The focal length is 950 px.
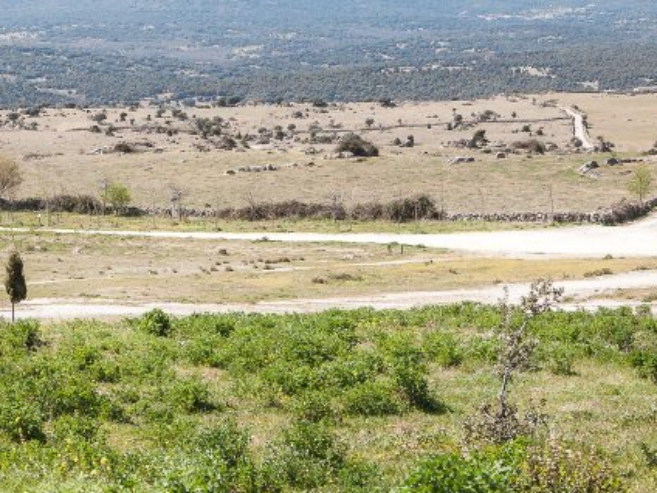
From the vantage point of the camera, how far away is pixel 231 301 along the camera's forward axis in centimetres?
4208

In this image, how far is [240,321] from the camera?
28.2 meters

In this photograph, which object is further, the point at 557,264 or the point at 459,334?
the point at 557,264

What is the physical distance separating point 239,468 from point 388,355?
10.5m

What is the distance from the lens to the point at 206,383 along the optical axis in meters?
18.9

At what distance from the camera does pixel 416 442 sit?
47.8 ft

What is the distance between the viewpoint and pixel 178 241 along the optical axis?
67.9 metres

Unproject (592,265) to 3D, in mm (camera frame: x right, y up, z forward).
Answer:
(14612, -1086, 52472)

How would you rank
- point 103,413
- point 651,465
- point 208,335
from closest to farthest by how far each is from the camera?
point 651,465
point 103,413
point 208,335

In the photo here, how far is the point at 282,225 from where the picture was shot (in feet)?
259

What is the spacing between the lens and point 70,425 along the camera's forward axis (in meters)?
14.9

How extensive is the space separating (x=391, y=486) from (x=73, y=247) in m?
57.4

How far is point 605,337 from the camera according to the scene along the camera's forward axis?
26.2m

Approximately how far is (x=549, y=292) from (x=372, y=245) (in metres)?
50.3

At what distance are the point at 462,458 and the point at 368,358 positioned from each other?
40.7 feet

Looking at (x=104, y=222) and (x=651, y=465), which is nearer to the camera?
(x=651, y=465)

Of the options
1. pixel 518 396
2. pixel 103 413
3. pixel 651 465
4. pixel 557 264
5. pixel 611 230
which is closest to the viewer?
pixel 651 465

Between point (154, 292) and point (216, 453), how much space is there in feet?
110

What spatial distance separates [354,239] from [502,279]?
71.8 feet

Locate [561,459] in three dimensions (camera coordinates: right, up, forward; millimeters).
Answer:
(2446, -2237, 9885)

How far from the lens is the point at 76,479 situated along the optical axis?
1129cm

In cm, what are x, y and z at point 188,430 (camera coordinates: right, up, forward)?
(-216, -283, 1451)
